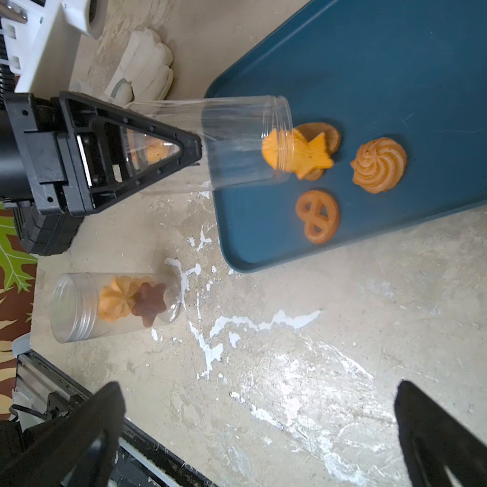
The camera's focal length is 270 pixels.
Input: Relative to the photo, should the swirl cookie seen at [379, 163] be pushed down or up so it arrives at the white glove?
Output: up
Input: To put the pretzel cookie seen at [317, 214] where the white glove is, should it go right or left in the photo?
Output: left
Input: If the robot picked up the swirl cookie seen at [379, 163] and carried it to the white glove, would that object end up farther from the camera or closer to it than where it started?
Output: farther
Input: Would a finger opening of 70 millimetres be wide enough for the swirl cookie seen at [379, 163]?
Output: yes
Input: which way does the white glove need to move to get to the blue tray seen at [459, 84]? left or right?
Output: right
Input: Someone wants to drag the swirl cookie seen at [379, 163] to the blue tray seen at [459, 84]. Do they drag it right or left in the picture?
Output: right
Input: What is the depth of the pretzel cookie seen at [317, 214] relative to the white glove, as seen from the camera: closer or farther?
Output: closer
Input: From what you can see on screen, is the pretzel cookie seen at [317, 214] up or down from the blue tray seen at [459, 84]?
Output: down
